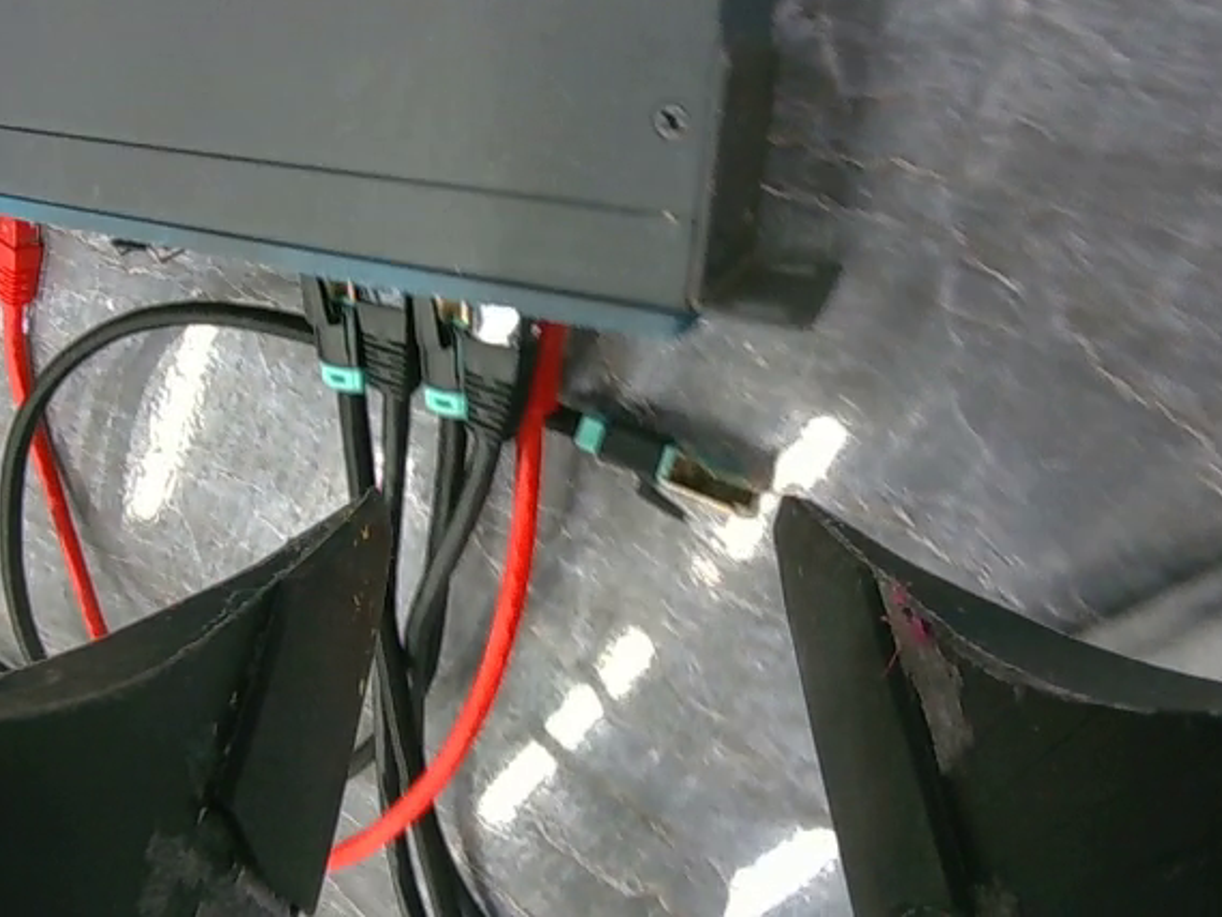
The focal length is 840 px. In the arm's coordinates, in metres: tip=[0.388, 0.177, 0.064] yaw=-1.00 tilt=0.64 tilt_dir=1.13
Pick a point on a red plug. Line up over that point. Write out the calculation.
Red plug: at (11, 239)
Where the gripper would land: (654, 437)
Offset right in the image ≈ -0.204 m
Offset up in the image ≈ 0.034 m
Image right, in the arm's axes = (cos(yaw), sin(yaw)) = (cos(-1.00), sin(-1.00)) = (0.540, -0.841)
Image up, in the arm's axes = (-sin(yaw), cos(yaw)) = (0.841, 0.540)
Move = offset right × image right + offset up × image up = -0.204 × (0.540, -0.841) + 0.034 × (0.841, 0.540) = (-0.082, 0.190) m
Target = tip + move = (0.388, 0.177) + (-0.082, 0.190) = (0.306, 0.367) m
Distance to move = √((-0.082)² + 0.190²) = 0.207 m
Lined up before the move (within 0.02 m)? 0.207 ≥ 0.02, so no
